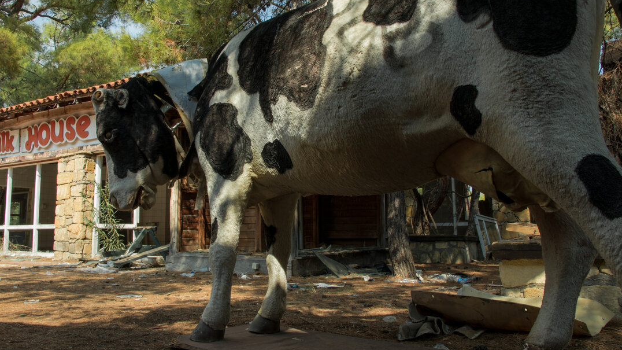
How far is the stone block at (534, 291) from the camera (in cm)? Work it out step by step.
Edge pixels: (523, 291), (543, 291)
Real size ~ 19.2 cm
Size in pixels = 543 - 523 = 20 px
Focal length ~ 480 px
Distance = focal length * real size / size in pixels = 480 * 19.2 / 20 = 460.8 cm
